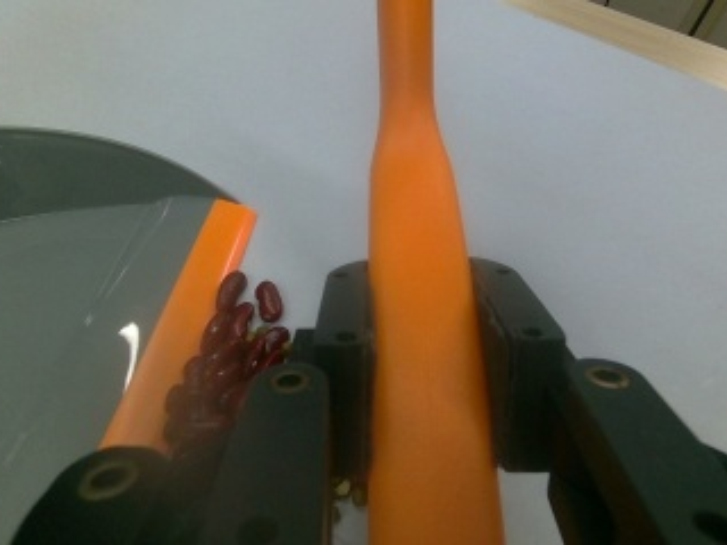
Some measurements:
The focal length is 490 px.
closest between the orange lip at (x=182, y=330) and the point at (x=700, y=239): orange lip at (x=182, y=330)
camera depth of the beans at (x=235, y=339) (inches): 6.5
depth reading for the point at (x=296, y=244) (inches): 7.6
range to the point at (x=621, y=219) (inches): 8.3
range to the point at (x=625, y=273) (inches): 7.5
range to the point at (x=176, y=353) (inches): 6.4
camera range to the point at (x=575, y=339) (inches): 6.8
